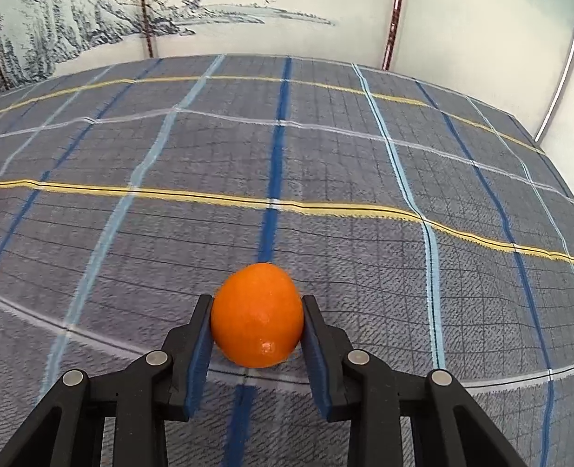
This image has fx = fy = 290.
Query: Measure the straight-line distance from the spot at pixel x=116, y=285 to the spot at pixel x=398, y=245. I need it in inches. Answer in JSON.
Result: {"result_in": 6.7}
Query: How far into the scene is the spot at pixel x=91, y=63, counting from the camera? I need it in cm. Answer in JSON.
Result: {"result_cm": 45.9}
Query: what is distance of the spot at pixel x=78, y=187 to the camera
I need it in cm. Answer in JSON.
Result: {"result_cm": 18.4}
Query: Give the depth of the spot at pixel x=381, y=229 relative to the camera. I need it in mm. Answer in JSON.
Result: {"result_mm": 175}
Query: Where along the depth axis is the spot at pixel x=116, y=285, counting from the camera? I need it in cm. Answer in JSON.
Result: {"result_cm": 14.0}
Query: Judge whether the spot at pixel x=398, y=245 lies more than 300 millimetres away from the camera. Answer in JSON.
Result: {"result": false}
